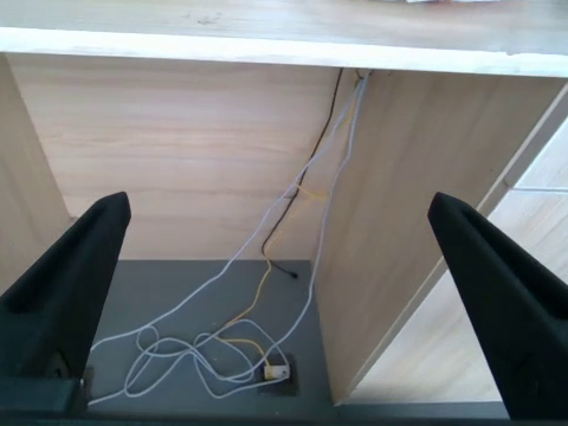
Quick one: pixel (228, 250) nearer the lens than pixel (342, 154)? Reply YES or NO.
NO.
Please compute the straight-line distance between pixel (330, 370) and pixel (55, 101).
0.972 metres.
Could you figure out which of pixel (141, 234) and pixel (432, 346) is farther away?
Pixel (141, 234).
Along the viewing direction, how far away is pixel (330, 370)?
1.102 metres.
What's the range from the camera to pixel (55, 101)?
0.852 metres.
